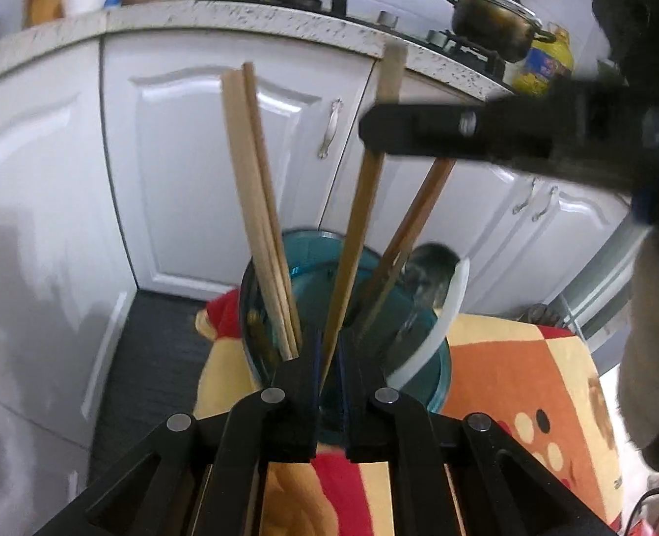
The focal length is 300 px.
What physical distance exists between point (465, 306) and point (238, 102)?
0.90 meters

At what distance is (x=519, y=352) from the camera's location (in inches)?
13.39

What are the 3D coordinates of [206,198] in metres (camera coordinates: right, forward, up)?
(-0.238, 0.540, 0.135)

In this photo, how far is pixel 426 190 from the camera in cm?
16.1

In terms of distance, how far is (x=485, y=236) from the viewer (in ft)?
2.10

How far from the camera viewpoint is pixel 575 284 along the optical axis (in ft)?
2.70

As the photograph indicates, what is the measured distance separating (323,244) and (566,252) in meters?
0.87

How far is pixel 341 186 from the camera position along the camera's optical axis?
21.20 inches

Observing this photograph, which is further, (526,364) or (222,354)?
(526,364)

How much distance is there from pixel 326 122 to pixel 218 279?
18.45 inches

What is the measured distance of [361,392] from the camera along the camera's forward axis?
8.3 cm

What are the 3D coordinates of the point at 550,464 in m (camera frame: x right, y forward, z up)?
(0.264, 0.229, -0.234)

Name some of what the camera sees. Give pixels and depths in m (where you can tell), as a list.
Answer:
- blue cup (429,377): 0.160 m
- darker stick (410,235): 0.174 m
- white spoon (449,308): 0.144 m
- patterned cloth (517,386): 0.300 m
- chopstick (356,235)

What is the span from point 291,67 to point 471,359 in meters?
0.46

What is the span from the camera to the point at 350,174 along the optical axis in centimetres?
52.1

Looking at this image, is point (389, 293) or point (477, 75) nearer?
point (389, 293)

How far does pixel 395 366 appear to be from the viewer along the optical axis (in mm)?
180

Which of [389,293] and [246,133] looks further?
[389,293]
